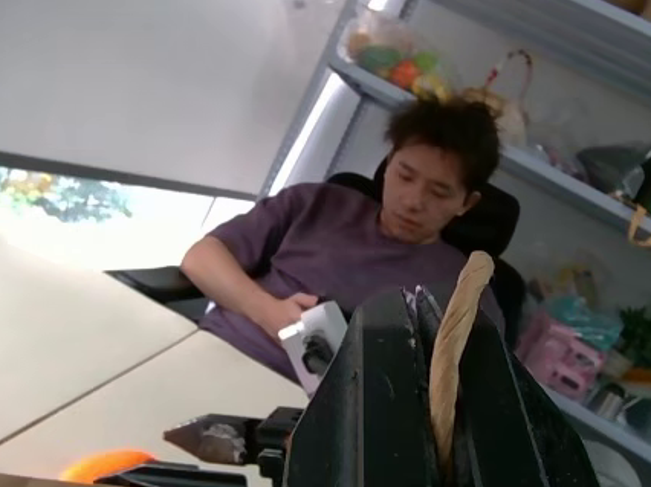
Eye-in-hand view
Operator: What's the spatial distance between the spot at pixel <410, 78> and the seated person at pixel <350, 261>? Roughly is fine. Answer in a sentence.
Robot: The spot at pixel <410, 78> and the seated person at pixel <350, 261> sit about 667 millimeters from each other.
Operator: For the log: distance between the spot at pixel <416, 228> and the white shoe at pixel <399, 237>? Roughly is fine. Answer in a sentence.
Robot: I'd need a view that shows the white shoe, and this one doesn't.
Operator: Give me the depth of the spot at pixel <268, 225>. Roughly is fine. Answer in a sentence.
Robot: In this image, the depth of the spot at pixel <268, 225> is roughly 1095 millimeters.
